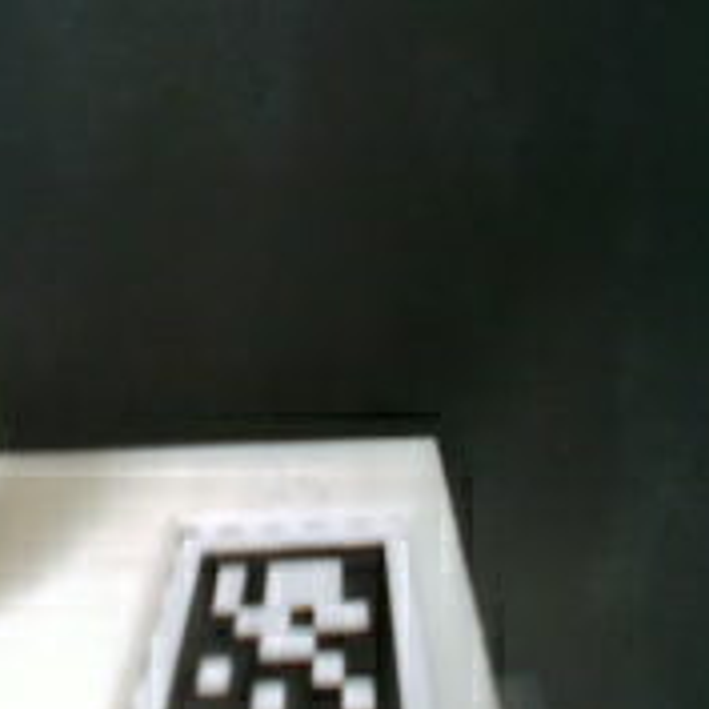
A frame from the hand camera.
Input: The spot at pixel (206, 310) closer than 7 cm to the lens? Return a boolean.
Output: false
